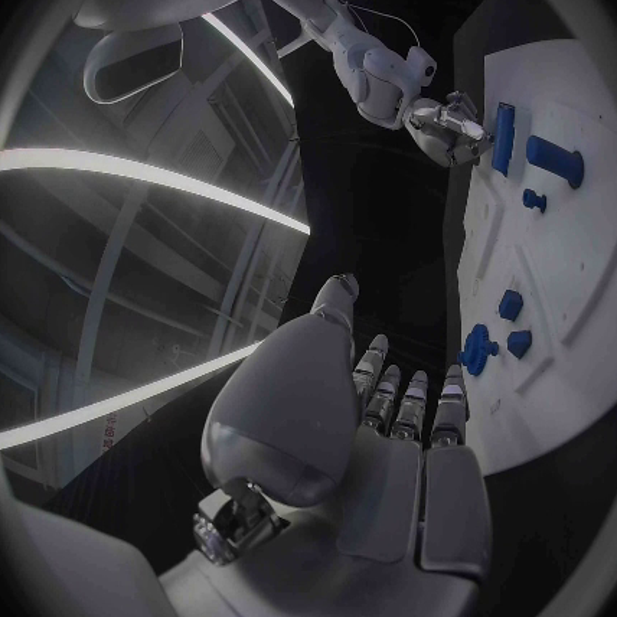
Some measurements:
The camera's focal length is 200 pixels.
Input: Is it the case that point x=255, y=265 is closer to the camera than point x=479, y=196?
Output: no
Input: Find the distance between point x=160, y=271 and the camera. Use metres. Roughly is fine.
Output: That's 1.9 metres.
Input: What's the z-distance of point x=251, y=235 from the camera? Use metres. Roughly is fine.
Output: It's roughly 2.4 metres from the lens.
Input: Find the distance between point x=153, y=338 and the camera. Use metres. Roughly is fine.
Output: Somewhere near 2.0 metres.
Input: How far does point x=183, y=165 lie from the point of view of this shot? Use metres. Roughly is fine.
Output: About 1.9 metres.
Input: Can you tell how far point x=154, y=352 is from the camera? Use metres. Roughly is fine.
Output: About 2.0 metres.
